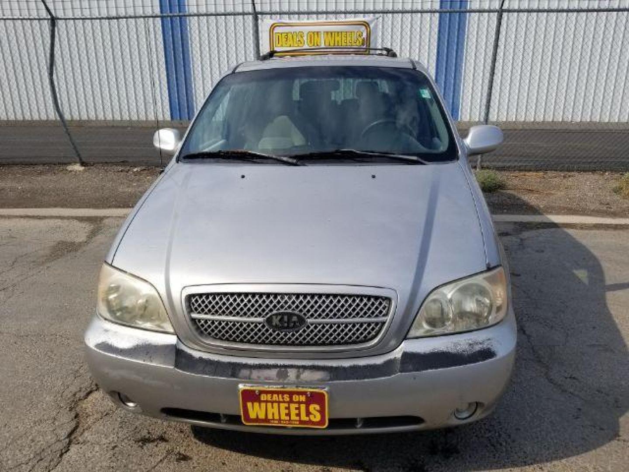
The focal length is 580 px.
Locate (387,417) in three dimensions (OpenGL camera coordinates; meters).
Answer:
(0.28, -0.71, -2.24)

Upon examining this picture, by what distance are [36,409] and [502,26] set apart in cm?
1245

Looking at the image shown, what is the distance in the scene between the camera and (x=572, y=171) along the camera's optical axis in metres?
7.93

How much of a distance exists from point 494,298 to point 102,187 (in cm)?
637

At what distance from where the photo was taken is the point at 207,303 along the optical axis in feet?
7.41

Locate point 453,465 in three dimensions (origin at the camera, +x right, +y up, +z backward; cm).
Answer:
(61, -101, -253)

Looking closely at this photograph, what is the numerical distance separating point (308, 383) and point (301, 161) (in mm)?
1424

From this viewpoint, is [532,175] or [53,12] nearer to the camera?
[532,175]

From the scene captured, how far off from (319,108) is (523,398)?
2039mm

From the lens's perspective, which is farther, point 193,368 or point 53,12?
point 53,12

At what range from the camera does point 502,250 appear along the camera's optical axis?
2.64m

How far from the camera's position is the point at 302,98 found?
12.1 feet

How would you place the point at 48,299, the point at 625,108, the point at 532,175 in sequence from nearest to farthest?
the point at 48,299 → the point at 532,175 → the point at 625,108

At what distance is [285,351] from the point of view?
224 centimetres

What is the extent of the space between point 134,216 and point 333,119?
1372 mm

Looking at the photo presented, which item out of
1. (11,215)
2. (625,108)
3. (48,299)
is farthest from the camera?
(625,108)

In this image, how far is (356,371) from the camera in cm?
217

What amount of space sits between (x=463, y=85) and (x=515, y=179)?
628 centimetres

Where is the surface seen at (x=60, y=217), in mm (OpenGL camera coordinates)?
(-2827, 202, -6418)

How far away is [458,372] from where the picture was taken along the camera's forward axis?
217 cm

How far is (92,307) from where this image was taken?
414cm

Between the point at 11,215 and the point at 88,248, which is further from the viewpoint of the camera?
the point at 11,215

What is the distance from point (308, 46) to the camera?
770 centimetres
